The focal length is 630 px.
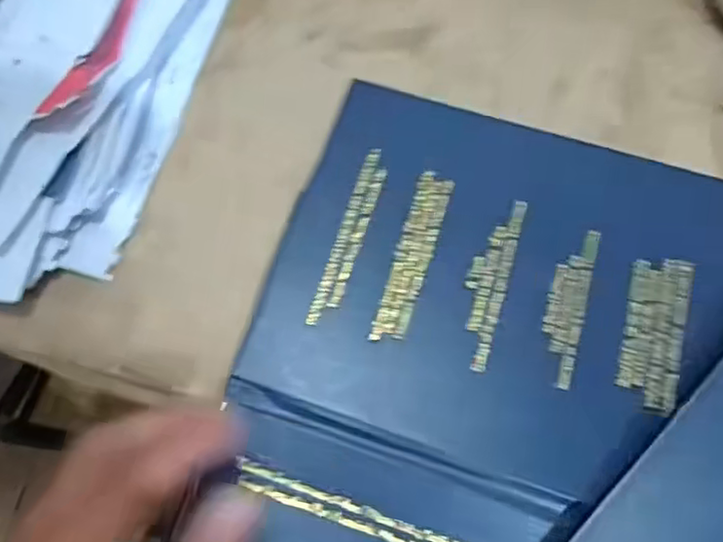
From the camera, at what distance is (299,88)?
41.3 centimetres

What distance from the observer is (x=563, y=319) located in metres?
0.364

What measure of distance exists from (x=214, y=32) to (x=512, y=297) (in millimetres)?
259

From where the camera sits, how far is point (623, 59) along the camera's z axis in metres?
0.434

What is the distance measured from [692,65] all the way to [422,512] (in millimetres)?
328

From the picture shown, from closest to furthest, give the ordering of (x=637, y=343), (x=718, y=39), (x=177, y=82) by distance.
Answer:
(x=637, y=343) < (x=177, y=82) < (x=718, y=39)

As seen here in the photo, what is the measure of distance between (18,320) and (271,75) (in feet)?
0.720

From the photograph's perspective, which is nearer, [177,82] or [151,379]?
[151,379]

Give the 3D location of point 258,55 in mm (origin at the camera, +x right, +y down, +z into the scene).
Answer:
(-70, -143, 417)

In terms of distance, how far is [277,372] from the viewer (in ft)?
1.106

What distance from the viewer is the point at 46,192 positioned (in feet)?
1.130

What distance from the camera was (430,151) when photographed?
1.309 feet

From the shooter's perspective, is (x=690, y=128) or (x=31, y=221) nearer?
(x=31, y=221)

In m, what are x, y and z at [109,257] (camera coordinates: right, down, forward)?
(-0.149, -0.008, 0.360)

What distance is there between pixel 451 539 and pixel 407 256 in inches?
5.96

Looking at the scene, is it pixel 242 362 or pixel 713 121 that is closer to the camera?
pixel 242 362

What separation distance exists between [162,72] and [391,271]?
0.196m

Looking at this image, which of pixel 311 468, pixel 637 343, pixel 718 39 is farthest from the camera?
pixel 718 39

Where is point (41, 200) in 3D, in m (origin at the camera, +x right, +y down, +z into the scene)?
(-0.183, -0.040, 0.343)

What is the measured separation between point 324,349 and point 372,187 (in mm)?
105

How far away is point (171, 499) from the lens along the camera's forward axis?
243 mm

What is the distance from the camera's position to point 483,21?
44.1cm

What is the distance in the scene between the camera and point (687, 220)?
1.288ft
